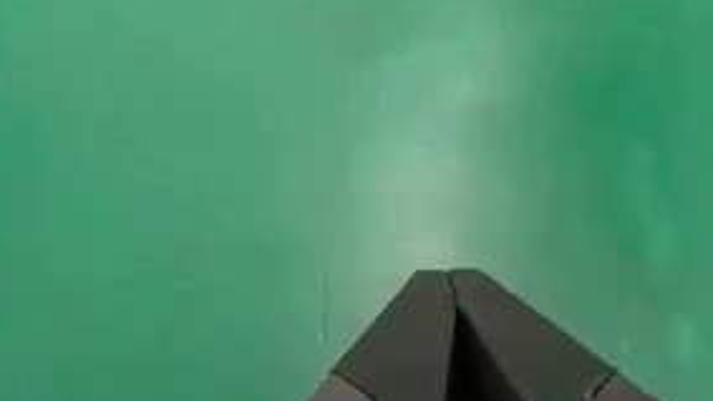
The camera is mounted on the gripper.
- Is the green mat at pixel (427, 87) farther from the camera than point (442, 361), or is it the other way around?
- the green mat at pixel (427, 87)
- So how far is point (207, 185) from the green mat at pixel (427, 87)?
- 3.8 cm
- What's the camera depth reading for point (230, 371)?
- 11.5 cm
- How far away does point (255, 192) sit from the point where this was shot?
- 12.4 cm
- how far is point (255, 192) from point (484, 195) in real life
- 3.5 cm
